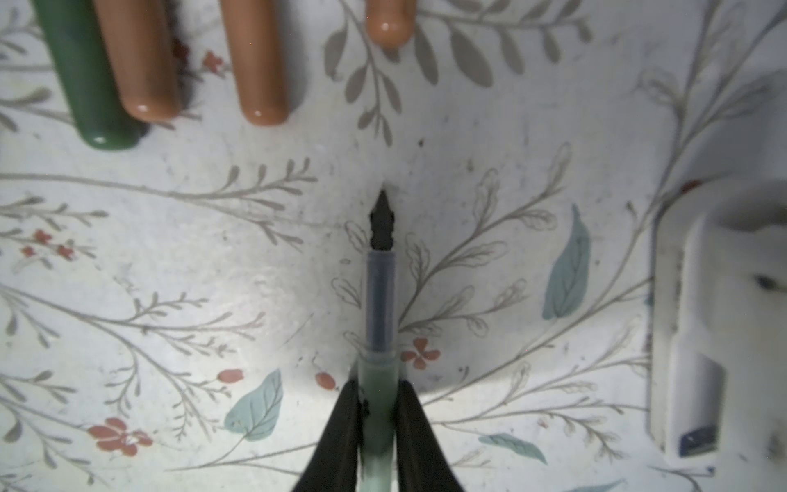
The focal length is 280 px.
Aiming the tool tip at the slim pale green pen located at (378, 363) without moving forward requires 0.1 centimeters left and 2.2 centimeters up.
